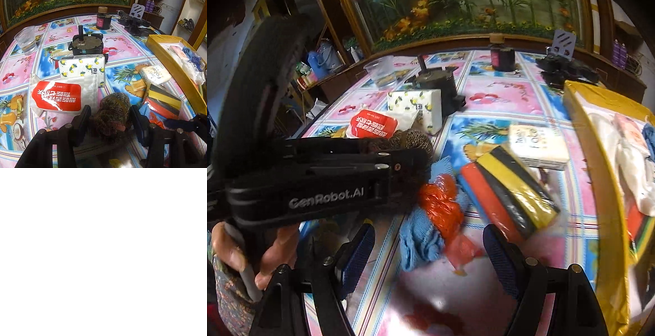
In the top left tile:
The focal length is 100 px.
The distance from the camera to the black motor at [86, 44] is 15.6 centimetres.
The nearer to the camera, of the red-labelled wipes pack at [57, 97] and the gold box at [180, 74], is the red-labelled wipes pack.
From where the picture was taken, the dark jar at [102, 19] is about 29.5 centimetres away.
